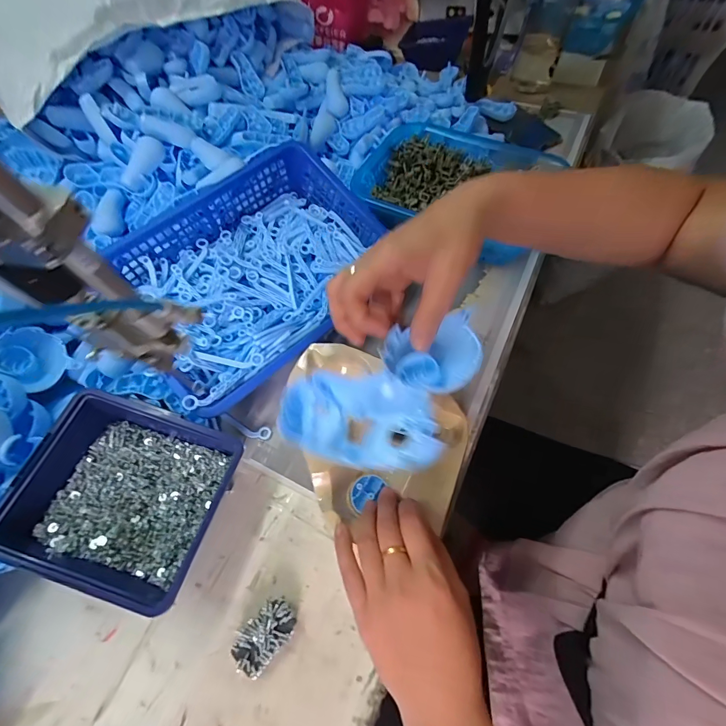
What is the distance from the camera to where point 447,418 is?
356 millimetres

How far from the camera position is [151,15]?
1.555 feet

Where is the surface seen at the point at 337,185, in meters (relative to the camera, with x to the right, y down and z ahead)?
(-0.031, -0.215, 0.445)

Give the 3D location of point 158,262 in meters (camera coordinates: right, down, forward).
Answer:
(-0.236, -0.115, 0.422)

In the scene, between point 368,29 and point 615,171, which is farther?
point 368,29

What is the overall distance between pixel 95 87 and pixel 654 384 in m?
1.476

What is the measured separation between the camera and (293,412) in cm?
29.4

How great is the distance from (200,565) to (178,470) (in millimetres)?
89

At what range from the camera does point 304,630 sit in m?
0.310

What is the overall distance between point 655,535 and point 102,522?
418 mm

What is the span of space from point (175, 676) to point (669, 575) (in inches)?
14.43

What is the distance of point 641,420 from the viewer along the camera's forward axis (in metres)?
1.105

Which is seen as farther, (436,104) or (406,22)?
(406,22)

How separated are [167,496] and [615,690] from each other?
1.200 feet

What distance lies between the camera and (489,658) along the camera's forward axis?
389mm

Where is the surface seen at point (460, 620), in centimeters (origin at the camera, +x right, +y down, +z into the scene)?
(6.5, 17.0, 24.3)

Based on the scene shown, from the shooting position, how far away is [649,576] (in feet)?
0.690

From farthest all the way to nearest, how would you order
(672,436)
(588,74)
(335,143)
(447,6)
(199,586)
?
(672,436), (447,6), (588,74), (335,143), (199,586)

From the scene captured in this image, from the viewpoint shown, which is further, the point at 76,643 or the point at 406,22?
the point at 406,22

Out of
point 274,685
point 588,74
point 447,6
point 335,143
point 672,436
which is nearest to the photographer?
point 274,685

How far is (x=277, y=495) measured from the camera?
1.189 ft

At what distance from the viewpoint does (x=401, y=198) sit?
52.0cm

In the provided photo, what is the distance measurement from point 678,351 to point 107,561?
1472mm
